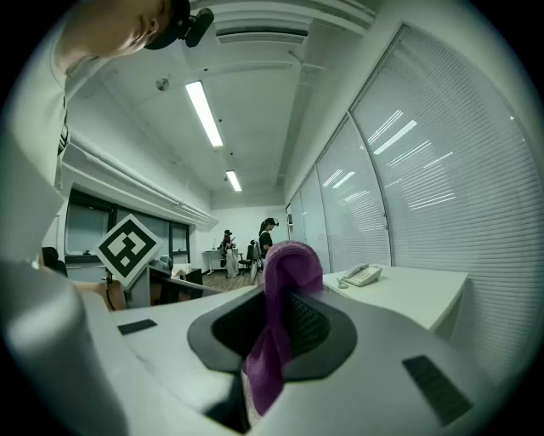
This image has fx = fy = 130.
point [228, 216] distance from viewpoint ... 5.05 m
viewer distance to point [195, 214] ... 3.47 m
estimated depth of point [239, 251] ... 4.82 m
